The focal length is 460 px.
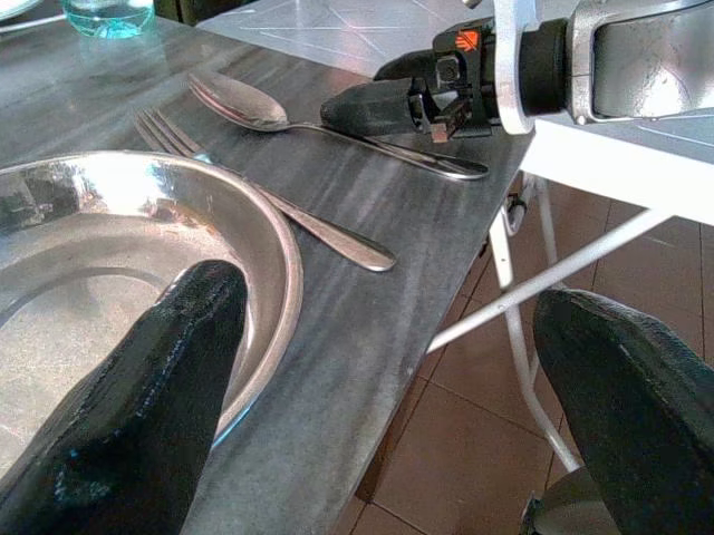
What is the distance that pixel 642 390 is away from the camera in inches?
2.63

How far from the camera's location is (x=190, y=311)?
76 millimetres

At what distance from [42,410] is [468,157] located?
245 millimetres

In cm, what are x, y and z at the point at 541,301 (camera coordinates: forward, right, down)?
(10.0, 4.0, 0.8)

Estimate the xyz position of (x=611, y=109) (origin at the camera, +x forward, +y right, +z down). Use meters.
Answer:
(0.208, 0.116, -0.073)

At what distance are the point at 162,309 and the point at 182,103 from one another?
0.279 meters

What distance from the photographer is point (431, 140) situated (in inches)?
11.42

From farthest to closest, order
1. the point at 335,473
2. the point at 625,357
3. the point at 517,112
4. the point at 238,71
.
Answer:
the point at 238,71 > the point at 517,112 > the point at 335,473 > the point at 625,357

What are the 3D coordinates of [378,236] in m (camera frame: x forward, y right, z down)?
(0.224, 0.008, -0.014)

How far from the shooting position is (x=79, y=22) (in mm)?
378

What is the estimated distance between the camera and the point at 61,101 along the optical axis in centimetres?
30.1

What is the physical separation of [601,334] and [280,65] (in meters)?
0.357

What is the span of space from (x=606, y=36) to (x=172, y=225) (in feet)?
0.697

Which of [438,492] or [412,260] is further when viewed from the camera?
[438,492]

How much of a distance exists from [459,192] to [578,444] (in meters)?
0.186

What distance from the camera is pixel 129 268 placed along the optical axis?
0.191m

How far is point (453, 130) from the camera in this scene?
0.246 metres

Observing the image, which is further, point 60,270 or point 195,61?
point 195,61

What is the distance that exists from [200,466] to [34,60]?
0.395 meters

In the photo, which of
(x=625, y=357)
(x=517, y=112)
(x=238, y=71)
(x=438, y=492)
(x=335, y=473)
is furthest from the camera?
(x=438, y=492)

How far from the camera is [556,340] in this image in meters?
0.093

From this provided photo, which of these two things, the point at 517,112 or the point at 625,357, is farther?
the point at 517,112

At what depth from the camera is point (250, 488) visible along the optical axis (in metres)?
0.139
